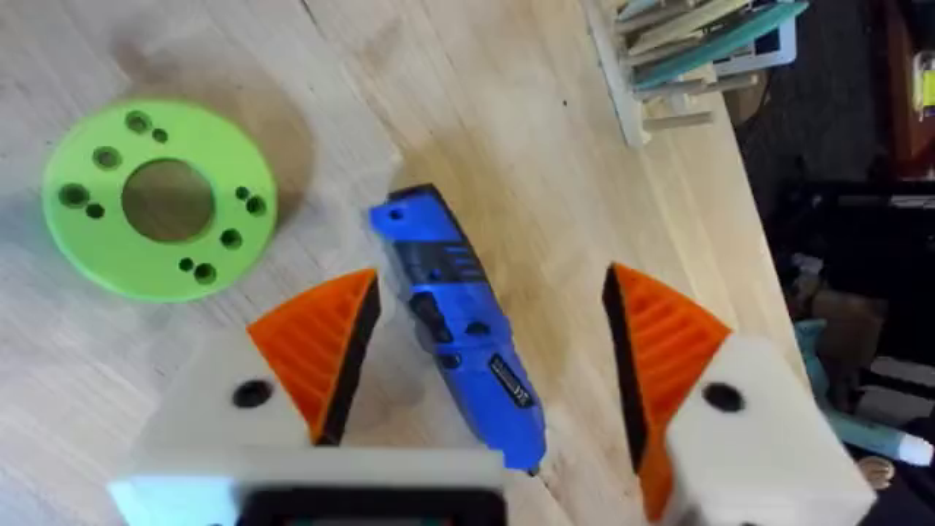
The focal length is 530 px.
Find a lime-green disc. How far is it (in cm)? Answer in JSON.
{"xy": [143, 132], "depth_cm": 22.7}
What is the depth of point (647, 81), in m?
0.39
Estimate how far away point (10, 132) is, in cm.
21.5
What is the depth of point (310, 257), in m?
0.29
